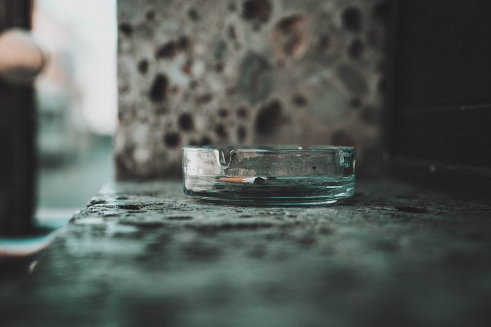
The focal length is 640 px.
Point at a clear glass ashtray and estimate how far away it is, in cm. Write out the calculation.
Location: (268, 174)
Endpoints: (182, 171), (353, 174)
Apparent size = √((353 − 182)² + (174 − 171)²) = 171 px
True size ≈ 10.6 cm
Distance from the camera = focal length × true size / apparent size = 640 × 10.6 / 171 = 39.7 cm
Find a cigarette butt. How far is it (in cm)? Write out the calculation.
Location: (244, 179)
Endpoints: (218, 179), (268, 179)
Apparent size = 268 − 218 = 50 px
True size ≈ 3.1 cm
Distance from the camera = focal length × true size / apparent size = 640 × 3.1 / 50 = 39.7 cm
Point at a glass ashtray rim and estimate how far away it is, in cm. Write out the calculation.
Location: (270, 150)
Endpoints: (182, 148), (354, 150)
Apparent size = √((354 − 182)² + (150 − 148)²) = 172 px
True size ≈ 10.8 cm
Distance from the camera = focal length × true size / apparent size = 640 × 10.8 / 172 = 40.2 cm
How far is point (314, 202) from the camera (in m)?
0.40
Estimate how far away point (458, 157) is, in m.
0.47
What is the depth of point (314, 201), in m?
0.40
